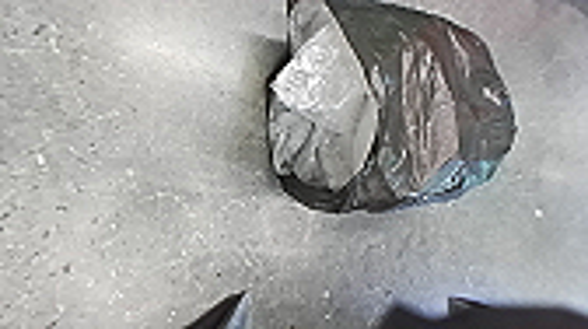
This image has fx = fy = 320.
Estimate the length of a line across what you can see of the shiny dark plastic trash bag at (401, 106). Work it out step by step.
Real size ≈ 33.4 cm
Edge pixels: (271, 106), (509, 106)
Apparent size = 509 − 271 = 238 px
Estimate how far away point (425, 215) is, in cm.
64.8
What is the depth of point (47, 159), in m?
0.39
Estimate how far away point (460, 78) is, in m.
0.40
